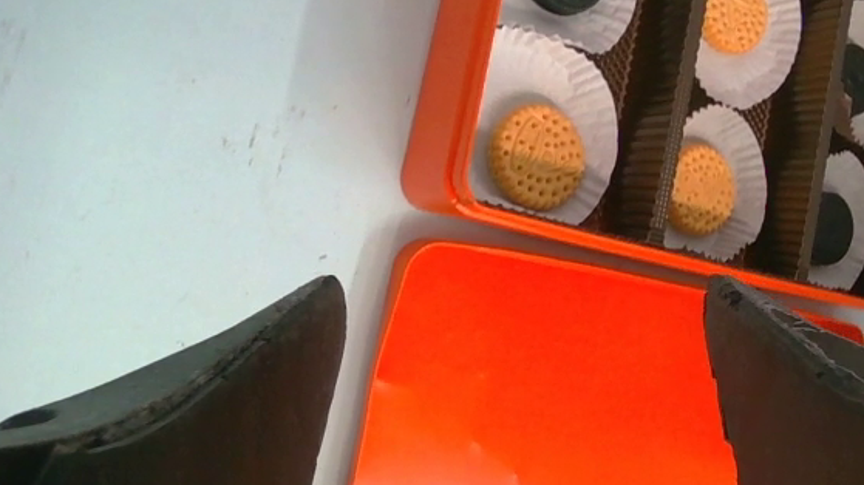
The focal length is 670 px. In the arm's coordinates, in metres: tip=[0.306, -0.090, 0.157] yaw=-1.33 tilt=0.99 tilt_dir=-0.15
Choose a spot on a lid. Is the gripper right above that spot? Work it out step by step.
Lid: at (547, 465)
Going straight down, the gripper lands at: (350, 256)
Error right in the picture: about 0.096 m
Error up in the picture: about -0.107 m
Picture right, in the arm's axes = (cos(yaw), sin(yaw)) = (cos(-1.33), sin(-1.33)) = (0.238, -0.971)
Picture up, in the arm's axes = (-sin(yaw), cos(yaw)) = (0.971, 0.238)
Move = error right * picture right + error up * picture up = 0.096 * (0.238, -0.971) + (-0.107) * (0.971, 0.238) = (-0.081, -0.119) m
Target = tip + move = (0.306, -0.090) + (-0.081, -0.119) = (0.225, -0.209) m
Length of the move = sqrt((-0.081)^2 + (-0.119)^2) = 0.144 m
Lined up (within 0.02 m)? 0.144 >= 0.02, so no
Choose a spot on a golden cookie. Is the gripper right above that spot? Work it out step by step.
Golden cookie: at (538, 156)
Going straight down, the gripper lands at: (350, 256)
Error right in the picture: about 0.082 m
Error up in the picture: about 0.044 m
Picture right, in the arm's axes = (cos(yaw), sin(yaw)) = (cos(-1.33), sin(-1.33)) = (0.238, -0.971)
Picture up, in the arm's axes = (-sin(yaw), cos(yaw)) = (0.971, 0.238)
Move = error right * picture right + error up * picture up = 0.082 * (0.238, -0.971) + 0.044 * (0.971, 0.238) = (0.062, -0.069) m
Target = tip + move = (0.306, -0.090) + (0.062, -0.069) = (0.368, -0.159) m
Length of the move = sqrt(0.062^2 + (-0.069)^2) = 0.093 m
Lined up (within 0.02 m)? 0.093 >= 0.02, so no
